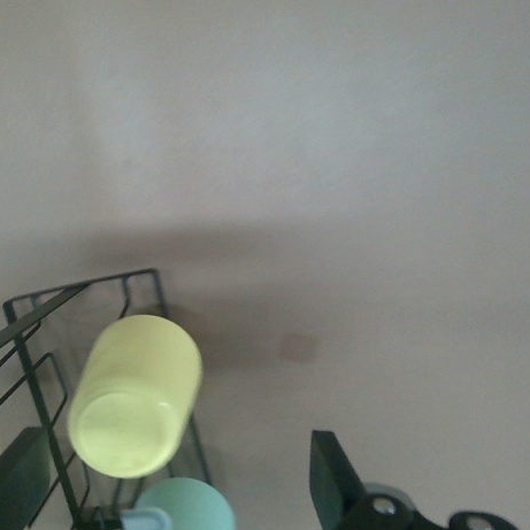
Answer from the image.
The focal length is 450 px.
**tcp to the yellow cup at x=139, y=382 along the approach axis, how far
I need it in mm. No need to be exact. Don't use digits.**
seventy-three millimetres

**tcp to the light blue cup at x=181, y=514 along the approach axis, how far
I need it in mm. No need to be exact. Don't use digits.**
one hundred thirty-four millimetres

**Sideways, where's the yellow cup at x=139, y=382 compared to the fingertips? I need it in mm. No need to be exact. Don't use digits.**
twenty-eight millimetres left

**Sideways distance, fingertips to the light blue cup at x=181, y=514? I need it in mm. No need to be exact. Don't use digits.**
eleven millimetres left

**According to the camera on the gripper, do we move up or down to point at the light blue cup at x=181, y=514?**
down

